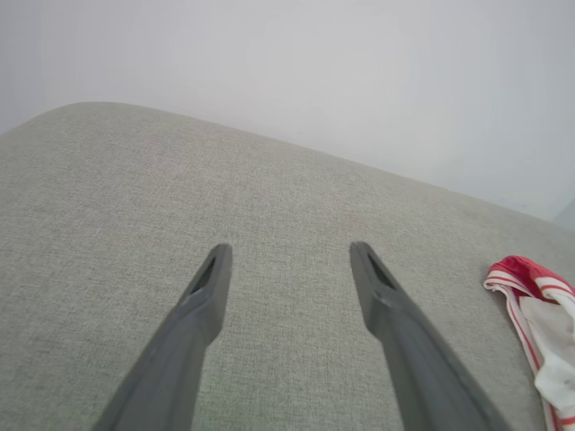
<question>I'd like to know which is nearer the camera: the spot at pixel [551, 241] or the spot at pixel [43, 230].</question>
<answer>spot at pixel [43, 230]</answer>
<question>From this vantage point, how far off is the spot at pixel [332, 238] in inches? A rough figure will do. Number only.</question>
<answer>11</answer>
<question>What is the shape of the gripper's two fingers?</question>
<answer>They are long and angled, narrowing toward their tips.</answer>
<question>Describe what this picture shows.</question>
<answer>Two dark gripper fingers reach over a mostly empty grey surface, with a crumpled red and white cloth at the right edge and a pale wall behind.</answer>
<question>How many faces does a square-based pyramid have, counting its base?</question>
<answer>Five faces</answer>
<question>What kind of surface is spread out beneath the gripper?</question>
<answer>It is a broad grey surface with a fine, fabric-like texture.</answer>
